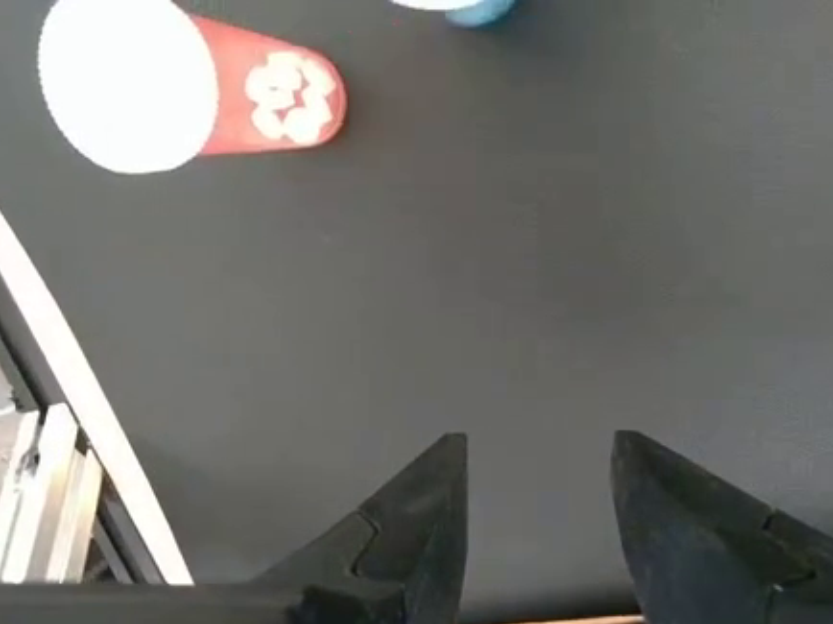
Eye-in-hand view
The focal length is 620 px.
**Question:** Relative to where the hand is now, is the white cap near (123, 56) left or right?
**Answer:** left

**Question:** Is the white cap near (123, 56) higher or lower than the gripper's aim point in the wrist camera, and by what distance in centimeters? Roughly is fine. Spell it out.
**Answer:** up by six centimetres

